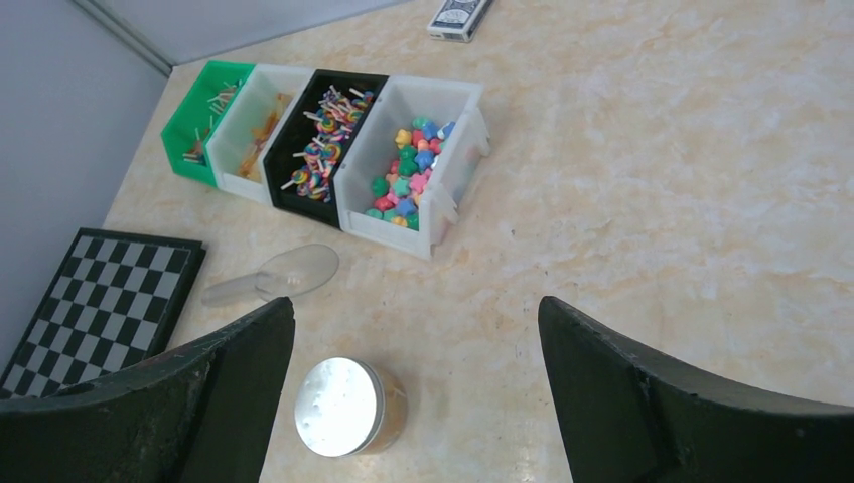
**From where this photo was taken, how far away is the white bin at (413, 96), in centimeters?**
49.8 centimeters

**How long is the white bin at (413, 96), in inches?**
7.4 inches

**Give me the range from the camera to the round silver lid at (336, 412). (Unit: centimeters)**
37.1 centimeters

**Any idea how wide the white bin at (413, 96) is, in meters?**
0.133 meters

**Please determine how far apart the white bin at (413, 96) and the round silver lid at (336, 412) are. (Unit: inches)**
13.5 inches

